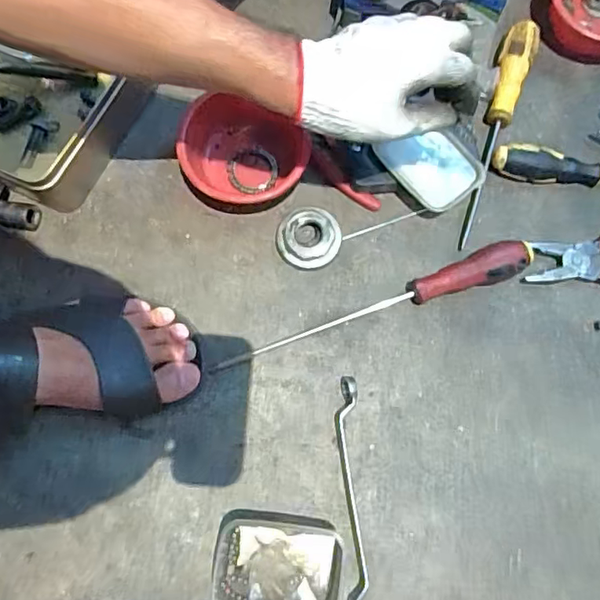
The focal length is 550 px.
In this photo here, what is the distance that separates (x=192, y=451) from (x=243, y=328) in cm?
11.5

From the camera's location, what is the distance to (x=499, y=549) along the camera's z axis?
464 mm

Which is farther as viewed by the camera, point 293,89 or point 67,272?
point 67,272

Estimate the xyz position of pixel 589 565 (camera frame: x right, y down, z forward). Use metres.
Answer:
(0.244, 0.223, 0.457)

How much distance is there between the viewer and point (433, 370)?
1.635 feet

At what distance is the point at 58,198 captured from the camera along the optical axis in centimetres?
54.2

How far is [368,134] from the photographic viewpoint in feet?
1.298

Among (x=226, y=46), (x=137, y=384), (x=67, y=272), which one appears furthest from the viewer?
(x=67, y=272)

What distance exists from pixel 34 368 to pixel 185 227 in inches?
7.21

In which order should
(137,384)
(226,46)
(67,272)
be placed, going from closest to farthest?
(226,46), (137,384), (67,272)

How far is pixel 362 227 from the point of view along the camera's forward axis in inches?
20.64

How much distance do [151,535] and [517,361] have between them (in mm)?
353

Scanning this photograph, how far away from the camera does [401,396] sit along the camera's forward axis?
493 mm

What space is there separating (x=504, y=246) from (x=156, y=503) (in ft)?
1.239

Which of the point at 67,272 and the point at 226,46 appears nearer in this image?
the point at 226,46

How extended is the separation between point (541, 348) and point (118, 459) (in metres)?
0.391

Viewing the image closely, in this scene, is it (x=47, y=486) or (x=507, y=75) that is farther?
(x=507, y=75)

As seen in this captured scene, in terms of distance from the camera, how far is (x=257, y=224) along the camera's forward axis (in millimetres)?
531

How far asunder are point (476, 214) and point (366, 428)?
22.9cm

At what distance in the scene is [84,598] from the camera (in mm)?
464

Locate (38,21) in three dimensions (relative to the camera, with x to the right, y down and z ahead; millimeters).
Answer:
(-150, -160, 316)

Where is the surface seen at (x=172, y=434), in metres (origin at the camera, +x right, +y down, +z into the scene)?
(-0.110, 0.117, 0.488)

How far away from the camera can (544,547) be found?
0.462 metres
